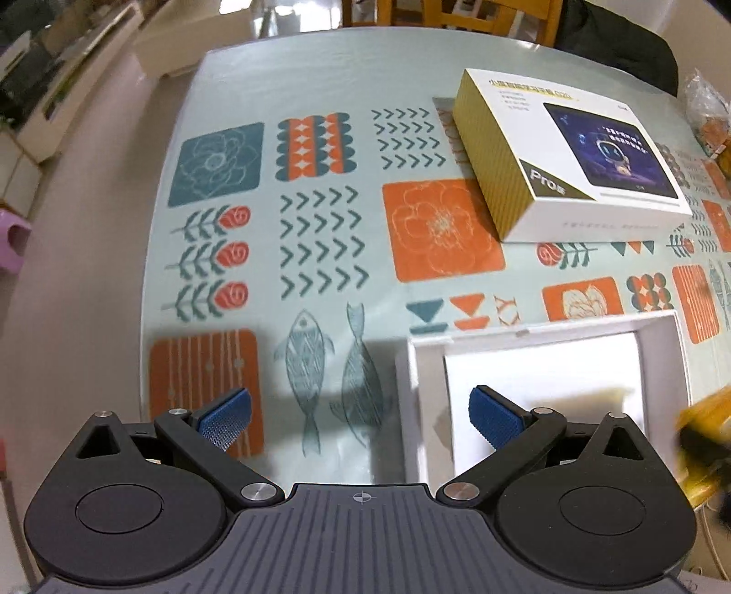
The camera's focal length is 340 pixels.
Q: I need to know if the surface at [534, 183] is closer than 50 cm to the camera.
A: Yes
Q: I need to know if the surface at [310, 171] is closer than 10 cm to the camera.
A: No
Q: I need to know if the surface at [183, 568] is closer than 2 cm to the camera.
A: No
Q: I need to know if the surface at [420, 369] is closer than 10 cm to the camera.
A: No
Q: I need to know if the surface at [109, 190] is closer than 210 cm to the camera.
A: Yes
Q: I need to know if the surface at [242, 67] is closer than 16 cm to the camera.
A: No
